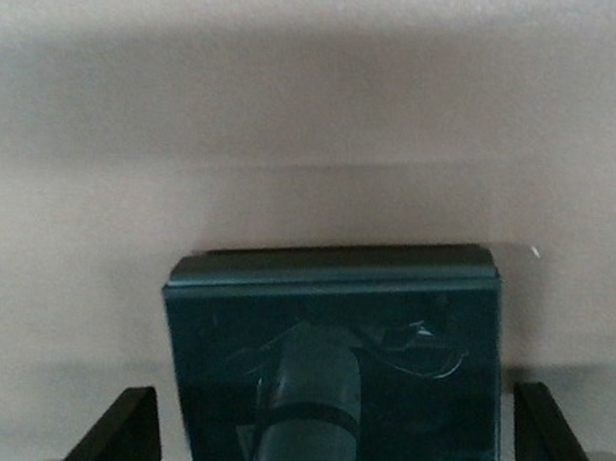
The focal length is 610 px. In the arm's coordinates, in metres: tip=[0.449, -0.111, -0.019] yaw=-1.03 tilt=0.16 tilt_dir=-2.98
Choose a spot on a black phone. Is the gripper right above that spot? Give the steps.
Black phone: pixel (342, 379)
Spot straight below the gripper: (336, 397)
Error right in the image ≈ 0.005 m
Error up in the image ≈ 0.025 m
Image right, in the arm's axes = (cos(yaw), sin(yaw)) = (cos(-1.03), sin(-1.03)) = (0.515, -0.857)
Image up, in the arm's axes = (-sin(yaw), cos(yaw)) = (0.857, 0.515)
Move = error right * image right + error up * image up = 0.005 * (0.515, -0.857) + 0.025 * (0.857, 0.515) = (0.024, 0.009) m
Target = tip + move = (0.449, -0.111) + (0.024, 0.009) = (0.473, -0.102) m
Distance to move = sqrt(0.024^2 + 0.009^2) = 0.026 m
Lined up (within 0.02 m)? 0.026 >= 0.02, so no
